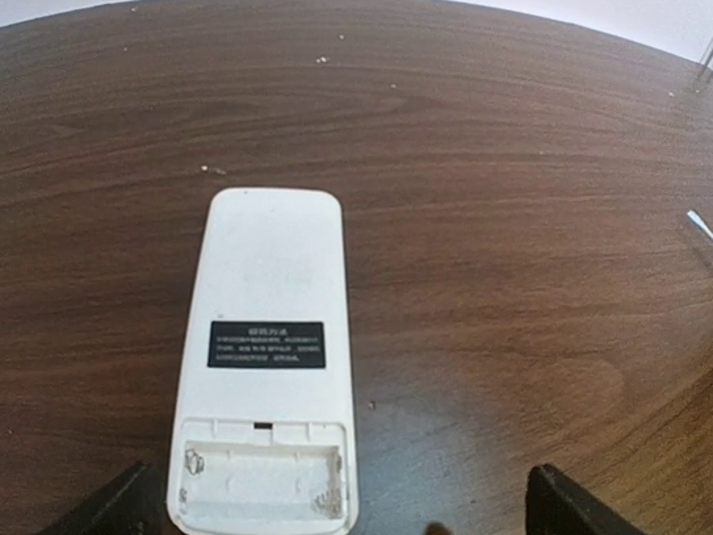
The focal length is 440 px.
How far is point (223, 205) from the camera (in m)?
0.169
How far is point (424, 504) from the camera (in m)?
0.126
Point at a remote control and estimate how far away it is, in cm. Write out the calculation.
Location: (264, 358)
Endpoints: (183, 366), (349, 366)
Size in pixels = 349 - 183 = 166 px
Physical size ~ 5.1 cm
Distance = focal length * physical size / size in pixels = 440 * 5.1 / 166 = 13.5 cm
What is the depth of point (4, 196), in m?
0.184
